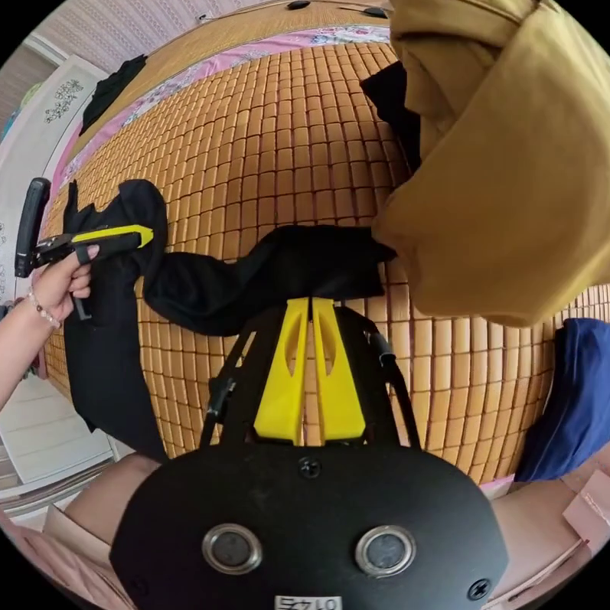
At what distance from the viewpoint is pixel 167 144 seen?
0.303 metres

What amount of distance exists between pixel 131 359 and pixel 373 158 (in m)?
0.470

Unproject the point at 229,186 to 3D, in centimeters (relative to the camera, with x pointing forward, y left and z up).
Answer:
(26.2, 10.7, 16.4)

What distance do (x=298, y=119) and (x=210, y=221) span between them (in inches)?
7.91

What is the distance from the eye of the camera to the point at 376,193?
0.226 metres

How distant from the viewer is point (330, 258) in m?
0.225

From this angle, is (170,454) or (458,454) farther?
(170,454)

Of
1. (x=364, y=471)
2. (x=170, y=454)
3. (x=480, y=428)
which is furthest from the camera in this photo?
(x=170, y=454)

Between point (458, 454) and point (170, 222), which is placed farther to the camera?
point (170, 222)

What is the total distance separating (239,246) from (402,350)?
0.226 m

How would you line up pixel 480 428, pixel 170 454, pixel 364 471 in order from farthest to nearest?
pixel 170 454, pixel 480 428, pixel 364 471

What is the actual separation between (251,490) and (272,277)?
21.7cm

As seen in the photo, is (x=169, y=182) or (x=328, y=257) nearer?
(x=328, y=257)

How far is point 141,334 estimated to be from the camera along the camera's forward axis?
0.290 meters

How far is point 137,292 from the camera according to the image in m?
0.292

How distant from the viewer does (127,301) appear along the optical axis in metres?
0.286

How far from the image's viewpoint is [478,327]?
195mm

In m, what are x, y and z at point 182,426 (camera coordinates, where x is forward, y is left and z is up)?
(0.266, 0.186, -0.185)

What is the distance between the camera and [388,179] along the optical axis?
22.3cm

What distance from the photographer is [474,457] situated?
0.183 metres

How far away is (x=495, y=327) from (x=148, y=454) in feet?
1.852

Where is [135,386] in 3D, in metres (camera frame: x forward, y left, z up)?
(0.279, 0.284, -0.138)

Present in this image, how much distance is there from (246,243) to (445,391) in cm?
29.2
